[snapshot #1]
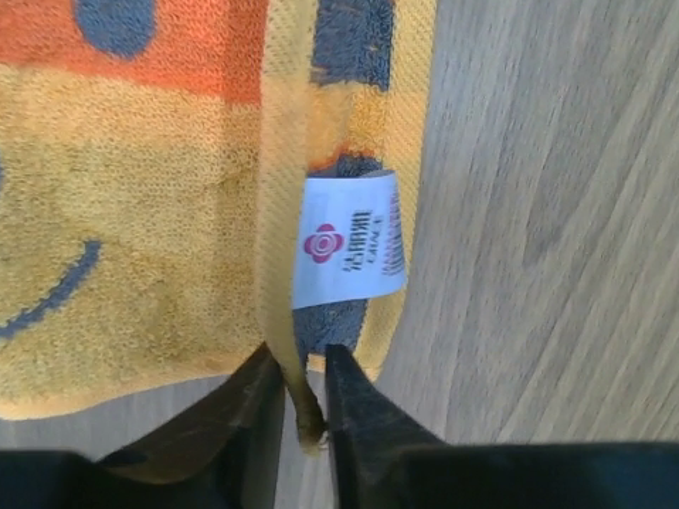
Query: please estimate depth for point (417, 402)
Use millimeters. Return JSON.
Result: {"value_mm": 183}
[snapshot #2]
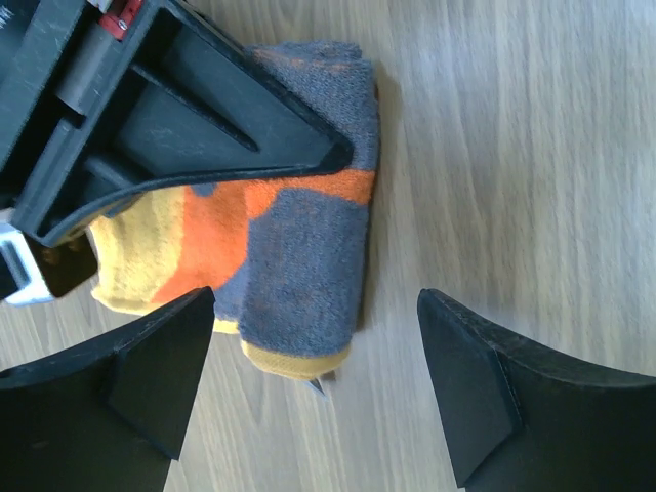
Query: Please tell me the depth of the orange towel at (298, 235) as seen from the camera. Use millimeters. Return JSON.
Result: {"value_mm": 173}
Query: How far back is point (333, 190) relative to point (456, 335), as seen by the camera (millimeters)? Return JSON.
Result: {"value_mm": 58}
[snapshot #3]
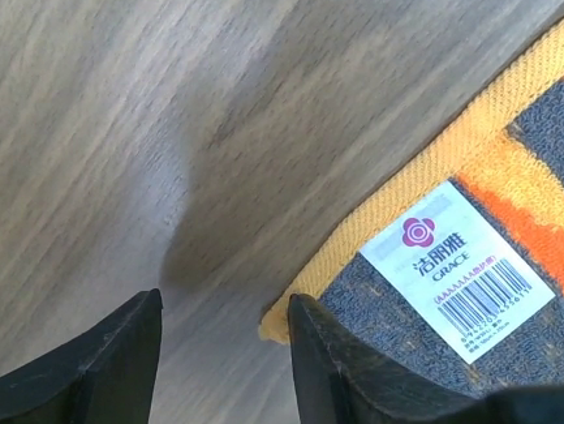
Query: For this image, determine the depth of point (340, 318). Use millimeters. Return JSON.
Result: {"value_mm": 155}
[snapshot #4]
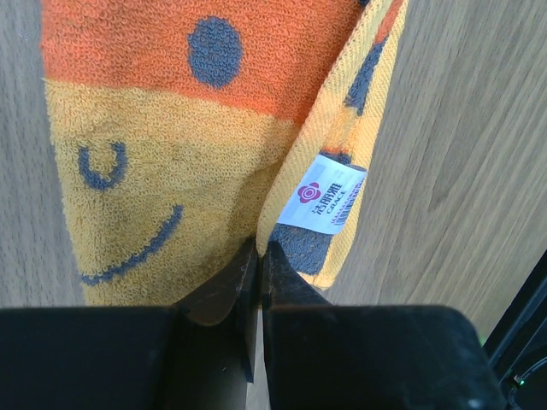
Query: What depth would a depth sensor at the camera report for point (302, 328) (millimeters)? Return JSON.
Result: {"value_mm": 33}
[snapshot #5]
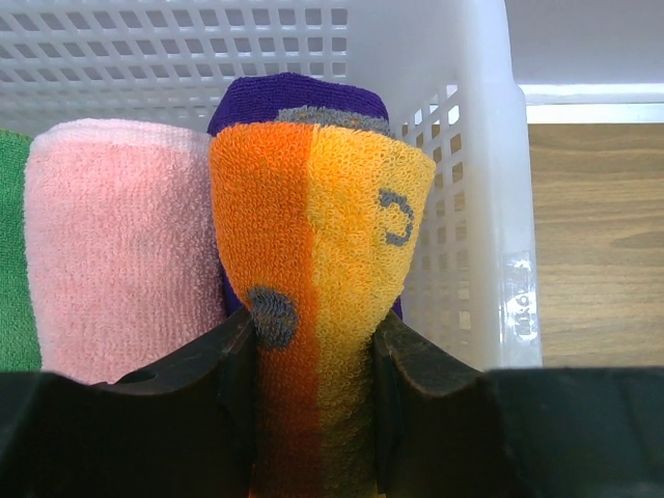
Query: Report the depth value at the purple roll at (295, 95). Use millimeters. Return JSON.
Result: {"value_mm": 155}
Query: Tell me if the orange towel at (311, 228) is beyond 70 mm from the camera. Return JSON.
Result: {"value": true}
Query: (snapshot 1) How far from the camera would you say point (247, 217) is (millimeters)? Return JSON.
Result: {"value_mm": 145}
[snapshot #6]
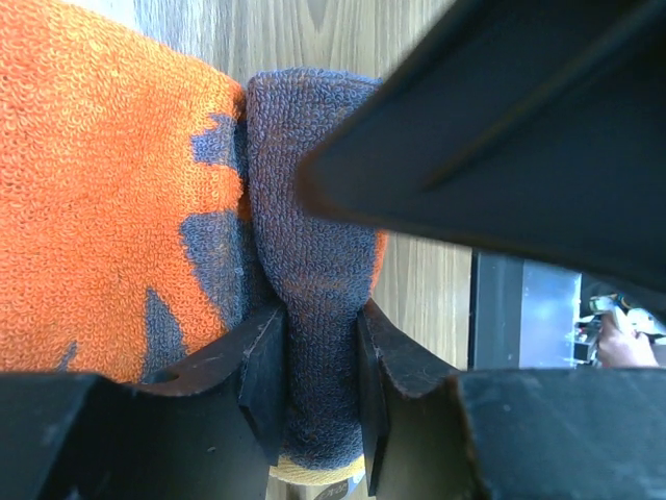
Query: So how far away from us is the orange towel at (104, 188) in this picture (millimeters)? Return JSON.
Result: {"value_mm": 97}
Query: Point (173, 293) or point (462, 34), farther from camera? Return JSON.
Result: {"value": "point (173, 293)"}
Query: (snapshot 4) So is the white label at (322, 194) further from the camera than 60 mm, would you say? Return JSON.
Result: {"value": true}
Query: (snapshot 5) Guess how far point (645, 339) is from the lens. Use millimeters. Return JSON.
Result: {"value_mm": 224}
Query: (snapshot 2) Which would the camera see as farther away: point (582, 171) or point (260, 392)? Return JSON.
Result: {"value": "point (260, 392)"}
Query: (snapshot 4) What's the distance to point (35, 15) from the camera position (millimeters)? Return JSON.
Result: {"value_mm": 95}
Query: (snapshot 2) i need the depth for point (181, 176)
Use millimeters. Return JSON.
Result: {"value_mm": 154}
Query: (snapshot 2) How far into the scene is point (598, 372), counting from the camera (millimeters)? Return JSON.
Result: {"value_mm": 70}
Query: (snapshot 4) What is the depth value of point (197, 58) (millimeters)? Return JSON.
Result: {"value_mm": 113}
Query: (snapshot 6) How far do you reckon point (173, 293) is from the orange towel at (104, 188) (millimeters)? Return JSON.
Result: {"value_mm": 33}
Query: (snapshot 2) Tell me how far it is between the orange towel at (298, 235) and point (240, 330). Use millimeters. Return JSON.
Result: {"value_mm": 53}
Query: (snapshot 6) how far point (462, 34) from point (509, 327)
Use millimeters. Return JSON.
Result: {"value_mm": 368}
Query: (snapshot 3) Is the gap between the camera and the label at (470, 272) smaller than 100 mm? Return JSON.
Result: {"value": false}
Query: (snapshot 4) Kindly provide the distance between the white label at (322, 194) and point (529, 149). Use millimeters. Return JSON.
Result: {"value_mm": 123}
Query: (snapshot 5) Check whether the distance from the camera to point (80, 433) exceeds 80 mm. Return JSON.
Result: {"value": false}
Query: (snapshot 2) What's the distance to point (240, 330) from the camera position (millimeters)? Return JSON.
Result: {"value_mm": 186}
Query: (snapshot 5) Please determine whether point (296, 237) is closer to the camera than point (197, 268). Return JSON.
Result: {"value": true}
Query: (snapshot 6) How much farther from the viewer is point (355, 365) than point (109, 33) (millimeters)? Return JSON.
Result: {"value_mm": 34}
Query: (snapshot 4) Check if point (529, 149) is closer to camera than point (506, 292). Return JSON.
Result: {"value": true}
